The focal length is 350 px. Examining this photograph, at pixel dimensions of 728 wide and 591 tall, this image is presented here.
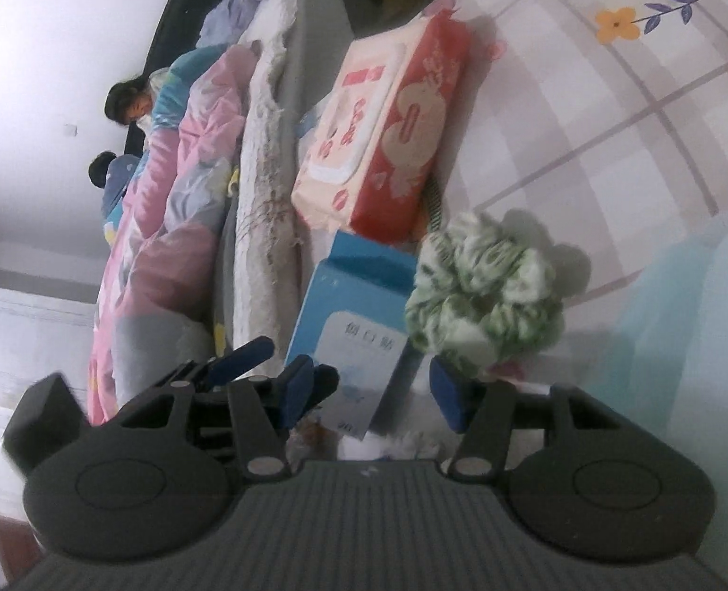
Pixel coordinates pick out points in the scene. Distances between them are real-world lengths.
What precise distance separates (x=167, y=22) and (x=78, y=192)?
2013 millimetres

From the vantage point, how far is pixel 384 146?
209 millimetres

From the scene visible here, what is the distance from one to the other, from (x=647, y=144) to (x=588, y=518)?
0.155 metres

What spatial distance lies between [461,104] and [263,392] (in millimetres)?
216

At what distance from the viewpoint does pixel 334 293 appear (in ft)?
0.679

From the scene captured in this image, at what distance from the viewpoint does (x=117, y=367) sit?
16.00 inches

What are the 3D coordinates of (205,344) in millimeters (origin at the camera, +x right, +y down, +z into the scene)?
(-232, 74, 478)

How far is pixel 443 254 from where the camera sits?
0.567 feet

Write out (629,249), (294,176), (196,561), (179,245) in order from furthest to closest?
(179,245), (294,176), (629,249), (196,561)

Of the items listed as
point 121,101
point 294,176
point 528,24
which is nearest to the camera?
point 528,24

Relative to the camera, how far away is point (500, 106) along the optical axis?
0.180m

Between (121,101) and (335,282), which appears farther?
(121,101)

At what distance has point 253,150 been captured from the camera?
0.404m

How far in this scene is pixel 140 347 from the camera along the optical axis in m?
0.399

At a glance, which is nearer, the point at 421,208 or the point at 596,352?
the point at 596,352

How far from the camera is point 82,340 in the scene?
2.356 meters

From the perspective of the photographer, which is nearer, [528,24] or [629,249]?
[629,249]

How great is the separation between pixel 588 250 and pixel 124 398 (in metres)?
0.531

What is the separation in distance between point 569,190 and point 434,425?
0.150m

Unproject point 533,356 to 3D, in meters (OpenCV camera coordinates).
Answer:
(0.082, 0.030, 0.156)

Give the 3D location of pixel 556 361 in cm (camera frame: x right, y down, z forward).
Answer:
(8.9, 3.1, 14.4)

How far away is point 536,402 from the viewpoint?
0.259ft

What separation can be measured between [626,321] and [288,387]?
0.440 ft
